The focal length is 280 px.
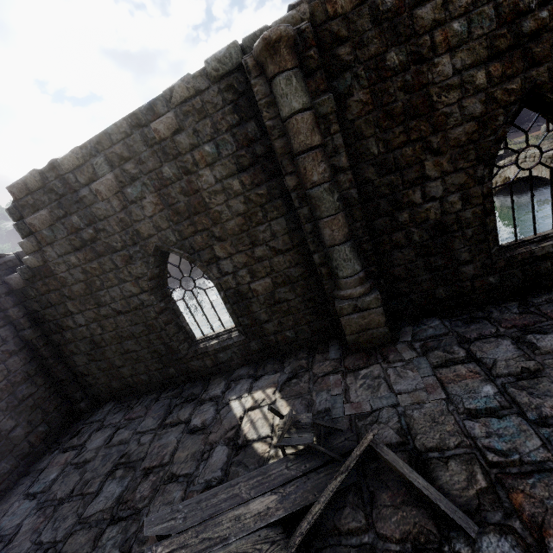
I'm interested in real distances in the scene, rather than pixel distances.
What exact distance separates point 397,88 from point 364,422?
6246 millimetres

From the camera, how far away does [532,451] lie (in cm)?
368

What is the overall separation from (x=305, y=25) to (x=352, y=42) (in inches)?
36.9

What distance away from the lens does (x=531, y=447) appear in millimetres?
3727

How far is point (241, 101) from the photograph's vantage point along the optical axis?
18.2 ft

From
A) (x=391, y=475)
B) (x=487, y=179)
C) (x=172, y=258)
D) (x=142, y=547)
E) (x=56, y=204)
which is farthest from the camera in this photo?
(x=172, y=258)

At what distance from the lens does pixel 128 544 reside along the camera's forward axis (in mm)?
4789

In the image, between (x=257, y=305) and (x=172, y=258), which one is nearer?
(x=257, y=305)

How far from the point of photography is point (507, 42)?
15.7 feet

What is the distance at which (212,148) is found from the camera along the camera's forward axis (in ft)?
19.6

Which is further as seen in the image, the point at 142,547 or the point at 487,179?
the point at 487,179

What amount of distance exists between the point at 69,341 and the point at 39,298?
1.55 metres

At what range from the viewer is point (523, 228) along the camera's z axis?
20250mm

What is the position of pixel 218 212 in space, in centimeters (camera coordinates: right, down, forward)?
(-137, -151, 649)

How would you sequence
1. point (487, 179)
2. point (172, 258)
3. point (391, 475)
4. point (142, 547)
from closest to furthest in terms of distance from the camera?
point (391, 475), point (142, 547), point (487, 179), point (172, 258)

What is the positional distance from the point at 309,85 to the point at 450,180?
11.1ft

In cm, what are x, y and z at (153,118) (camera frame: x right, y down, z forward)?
(-261, -334, 586)

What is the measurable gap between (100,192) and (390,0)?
273 inches

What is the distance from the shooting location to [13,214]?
7094 mm

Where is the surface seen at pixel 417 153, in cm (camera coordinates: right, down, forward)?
(286, -249, 559)

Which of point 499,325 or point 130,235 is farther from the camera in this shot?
point 130,235

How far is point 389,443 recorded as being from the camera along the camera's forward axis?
449 cm

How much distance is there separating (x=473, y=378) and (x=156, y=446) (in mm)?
7018
